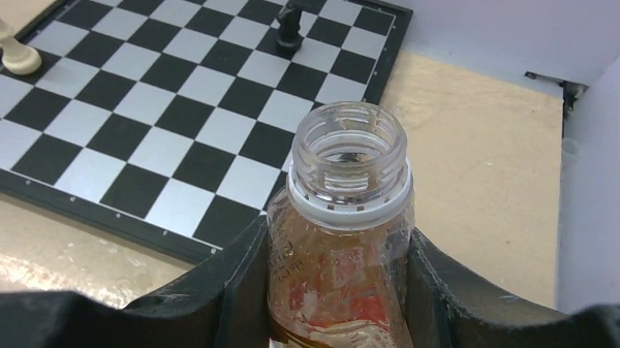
The TCP must translate sideways to align with the chessboard seen at (x=150, y=129), by fourteen centimetres to the left.
Measured at the fingertips, my distance to the bottle seen at (x=341, y=217) is three centimetres.
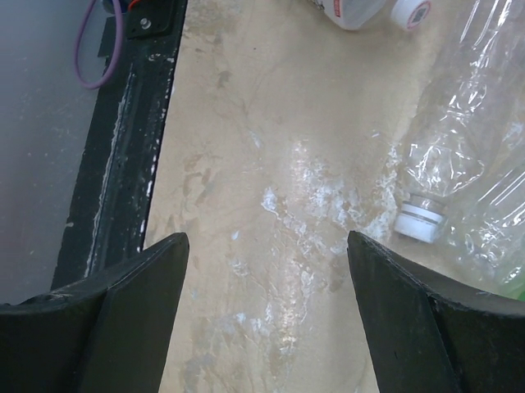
The TCP must translate sideways to align with the white cap seen at (x=408, y=12), by eleven centimetres to the right.
